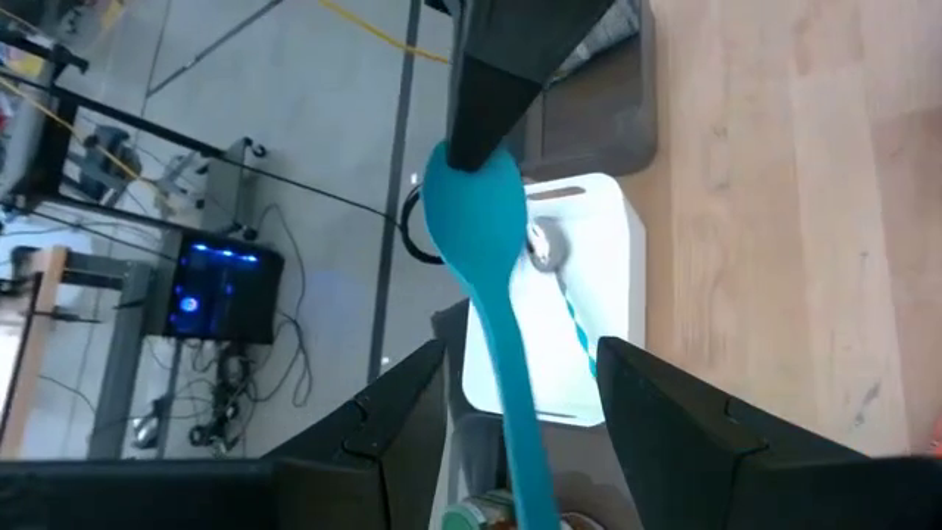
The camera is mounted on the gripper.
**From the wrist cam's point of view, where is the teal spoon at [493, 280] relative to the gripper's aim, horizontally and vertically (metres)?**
To face the teal spoon at [493, 280] head-on, the hand should translate 0.005 m left and 0.003 m up.

